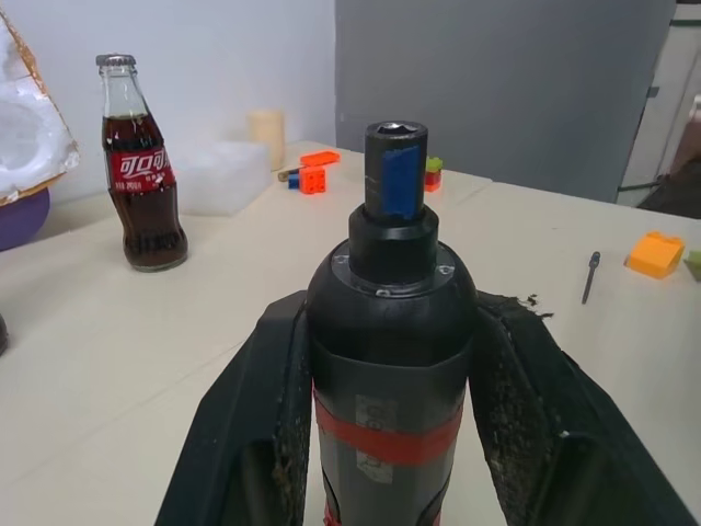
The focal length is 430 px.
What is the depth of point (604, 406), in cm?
6.3
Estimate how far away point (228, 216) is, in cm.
52.4
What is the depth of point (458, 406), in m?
0.086
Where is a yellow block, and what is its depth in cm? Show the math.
Location: (657, 254)
Endpoints: (647, 275), (664, 234)
Size in the image = √((664 - 647)² + (275 - 234)²) = 44 px
Real size ≈ 4.1 cm
Distance from the camera = focal length × real size / size in the image = 430 × 4.1 / 44 = 40.1 cm
